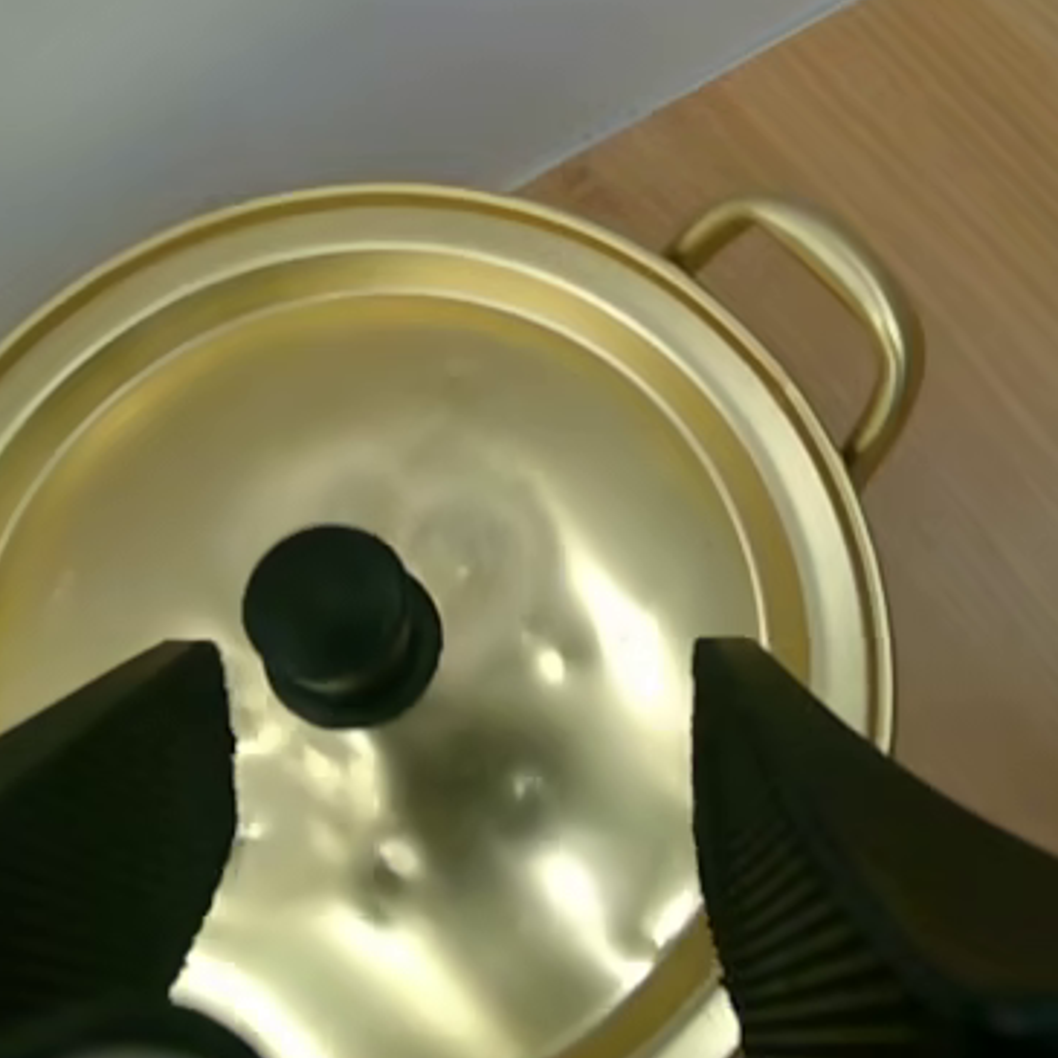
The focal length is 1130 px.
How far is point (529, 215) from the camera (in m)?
0.208
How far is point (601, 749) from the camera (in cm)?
17.7
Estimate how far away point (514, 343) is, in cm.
20.7
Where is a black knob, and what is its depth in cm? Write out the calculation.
Location: (343, 624)
Edge pixels: (264, 666), (422, 587)
Size in the image = sqrt((422 - 264)^2 + (666 - 587)^2) = 177 px
Actual size: about 2.5 cm
Distance from the camera = focal length * actual size / size in the image = 1130 * 2.5 / 177 = 16.0 cm
